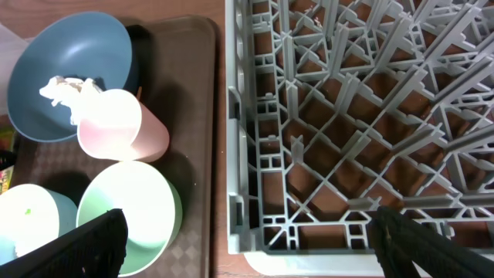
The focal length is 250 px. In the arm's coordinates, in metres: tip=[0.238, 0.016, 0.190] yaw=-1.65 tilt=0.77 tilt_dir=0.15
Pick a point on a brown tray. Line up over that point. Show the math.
Brown tray: at (174, 42)
Where the gripper would land: (281, 223)
Gap right in the picture ≈ -0.154 m
Gap up in the picture ≈ 0.259 m
Picture right, in the arm's axes = (cos(yaw), sin(yaw)) = (cos(-1.65), sin(-1.65)) = (-0.079, -0.997)
Picture up, in the arm's axes = (-sin(yaw), cos(yaw)) = (0.997, -0.079)
Move = gap right × picture right + gap up × picture up = -0.154 × (-0.079, -0.997) + 0.259 × (0.997, -0.079) = (0.270, 0.133) m
New position = tip + move = (0.238, 0.016) + (0.270, 0.133) = (0.508, 0.149) m
Length of the move = √(0.270² + 0.133²) = 0.301 m
Already lined up (within 0.02 m)? 0.301 ≥ 0.02, so no
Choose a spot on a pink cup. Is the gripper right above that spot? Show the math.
Pink cup: at (122, 133)
Where the gripper would land: (281, 223)
Gap right in the picture ≈ -0.180 m
Gap up in the picture ≈ 0.098 m
Picture right, in the arm's axes = (cos(yaw), sin(yaw)) = (cos(-1.65), sin(-1.65)) = (-0.079, -0.997)
Picture up, in the arm's axes = (-sin(yaw), cos(yaw)) = (0.997, -0.079)
Move = gap right × picture right + gap up × picture up = -0.180 × (-0.079, -0.997) + 0.098 × (0.997, -0.079) = (0.112, 0.172) m
New position = tip + move = (0.238, 0.016) + (0.112, 0.172) = (0.350, 0.188) m
Length of the move = √(0.112² + 0.172²) = 0.205 m
Lined up (within 0.02 m)? 0.205 ≥ 0.02, so no
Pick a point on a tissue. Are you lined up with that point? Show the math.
Tissue: at (74, 93)
Where the gripper would land: (281, 223)
Gap right in the picture ≈ -0.283 m
Gap up in the picture ≈ 0.170 m
Picture right, in the arm's axes = (cos(yaw), sin(yaw)) = (cos(-1.65), sin(-1.65)) = (-0.079, -0.997)
Picture up, in the arm's axes = (-sin(yaw), cos(yaw)) = (0.997, -0.079)
Move = gap right × picture right + gap up × picture up = -0.283 × (-0.079, -0.997) + 0.170 × (0.997, -0.079) = (0.192, 0.269) m
New position = tip + move = (0.238, 0.016) + (0.192, 0.269) = (0.430, 0.285) m
Length of the move = √(0.192² + 0.269²) = 0.330 m
Lined up (within 0.02 m)? 0.330 ≥ 0.02, so no
